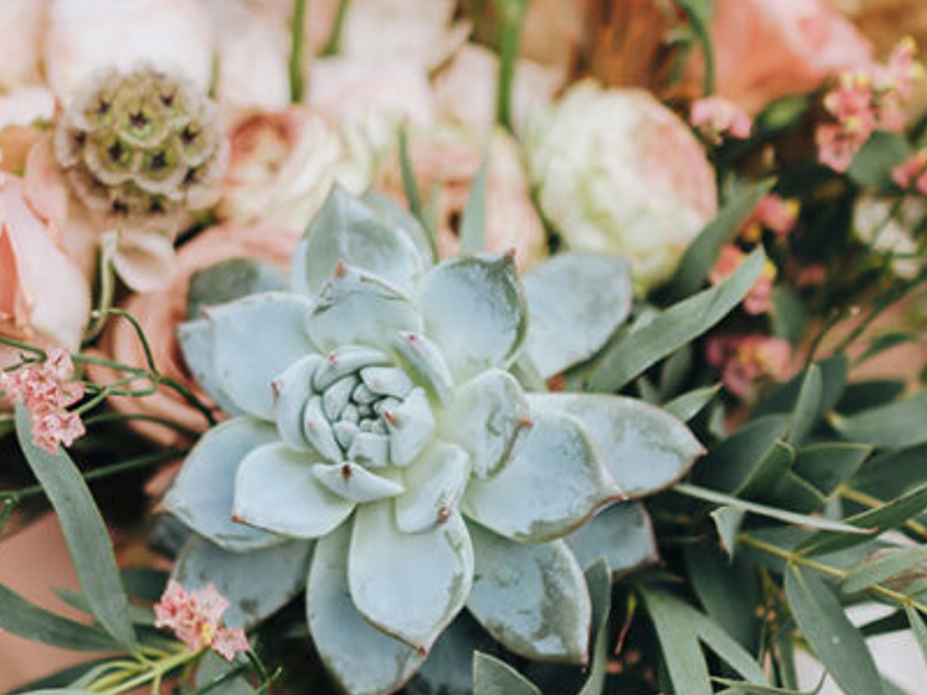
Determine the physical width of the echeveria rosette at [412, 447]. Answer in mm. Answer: 105 mm
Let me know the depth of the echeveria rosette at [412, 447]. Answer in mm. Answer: 704 mm
